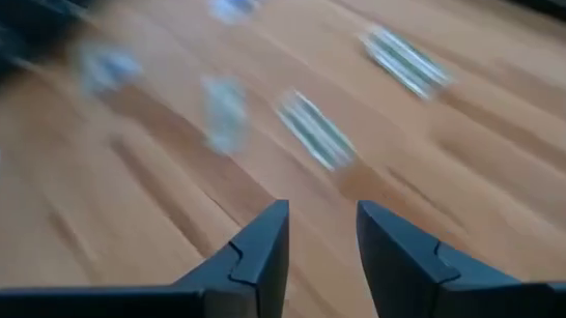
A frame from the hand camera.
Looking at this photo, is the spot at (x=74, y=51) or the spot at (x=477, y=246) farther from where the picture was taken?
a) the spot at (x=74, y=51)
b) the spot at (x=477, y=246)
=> a)
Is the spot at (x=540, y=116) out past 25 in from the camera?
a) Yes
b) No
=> b)
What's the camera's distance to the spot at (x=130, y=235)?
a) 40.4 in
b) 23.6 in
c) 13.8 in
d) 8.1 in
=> c)
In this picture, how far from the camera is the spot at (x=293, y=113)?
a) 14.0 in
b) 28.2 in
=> a)
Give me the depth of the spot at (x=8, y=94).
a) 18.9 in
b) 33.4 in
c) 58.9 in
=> a)
